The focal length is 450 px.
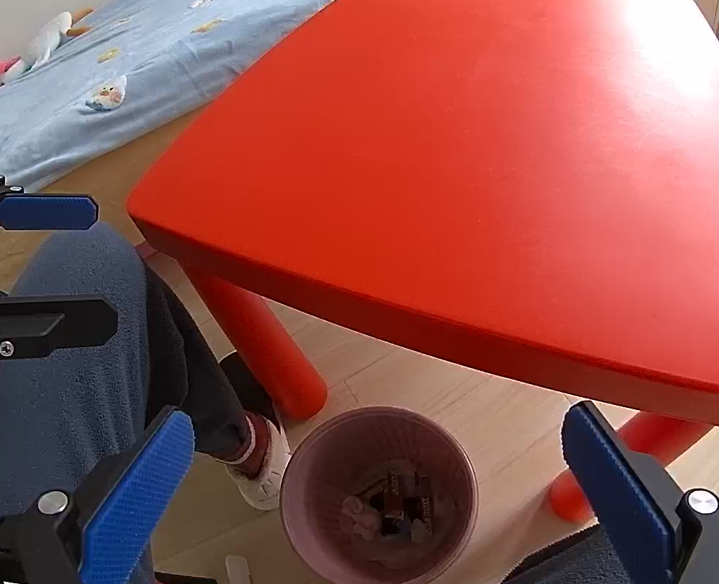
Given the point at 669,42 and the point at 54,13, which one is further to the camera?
the point at 54,13

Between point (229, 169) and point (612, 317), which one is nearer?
point (612, 317)

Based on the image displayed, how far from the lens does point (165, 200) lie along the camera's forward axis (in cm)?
33.3

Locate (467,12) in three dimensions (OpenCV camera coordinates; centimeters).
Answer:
(12.6, -33.2, 44.2)

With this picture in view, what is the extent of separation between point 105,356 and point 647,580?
30.5 centimetres

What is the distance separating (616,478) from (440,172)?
24.3 centimetres

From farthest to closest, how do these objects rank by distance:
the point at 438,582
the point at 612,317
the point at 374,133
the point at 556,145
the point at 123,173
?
the point at 123,173, the point at 438,582, the point at 374,133, the point at 556,145, the point at 612,317

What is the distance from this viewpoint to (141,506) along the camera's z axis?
0.271 feet

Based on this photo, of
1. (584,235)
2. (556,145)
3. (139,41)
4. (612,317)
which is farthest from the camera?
(139,41)

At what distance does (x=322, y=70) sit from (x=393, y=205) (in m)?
0.22

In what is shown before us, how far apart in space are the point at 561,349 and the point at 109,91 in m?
0.78

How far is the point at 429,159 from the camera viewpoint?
0.30m

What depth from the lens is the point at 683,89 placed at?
305mm

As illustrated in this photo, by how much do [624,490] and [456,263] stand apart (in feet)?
0.59

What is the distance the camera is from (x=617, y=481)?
78mm

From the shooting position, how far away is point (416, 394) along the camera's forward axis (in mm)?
698

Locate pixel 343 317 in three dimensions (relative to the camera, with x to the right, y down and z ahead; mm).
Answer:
(-10, 16, 275)

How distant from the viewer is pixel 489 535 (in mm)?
551

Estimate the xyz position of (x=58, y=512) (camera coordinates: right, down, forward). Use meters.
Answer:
(-0.058, 0.043, 0.064)

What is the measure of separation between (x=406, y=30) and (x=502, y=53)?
0.398ft

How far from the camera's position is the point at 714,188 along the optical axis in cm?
23.7

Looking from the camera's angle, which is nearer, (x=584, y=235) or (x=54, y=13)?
(x=584, y=235)

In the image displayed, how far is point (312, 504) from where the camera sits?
1.640 feet
